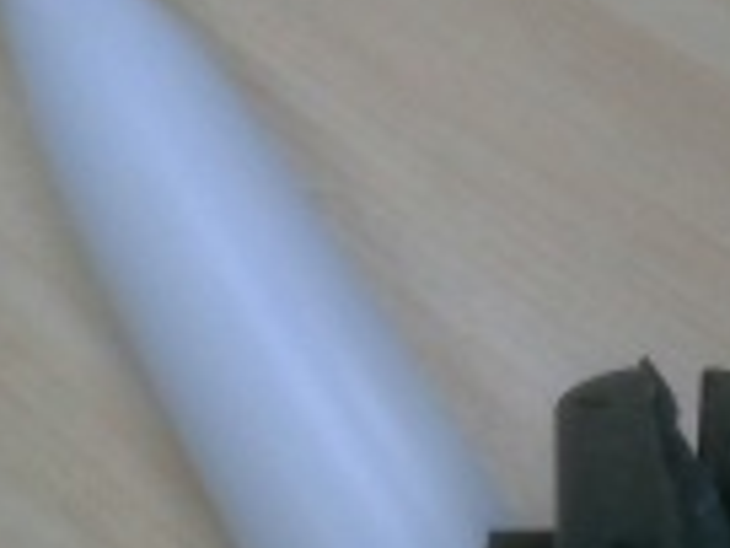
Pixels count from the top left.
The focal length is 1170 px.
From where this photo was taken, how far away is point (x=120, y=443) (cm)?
14.5
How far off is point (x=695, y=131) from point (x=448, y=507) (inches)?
2.9
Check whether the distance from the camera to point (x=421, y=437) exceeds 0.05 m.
yes
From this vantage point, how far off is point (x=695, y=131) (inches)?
6.1
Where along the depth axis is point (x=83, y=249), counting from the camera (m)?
0.157
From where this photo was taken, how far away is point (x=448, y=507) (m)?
0.105
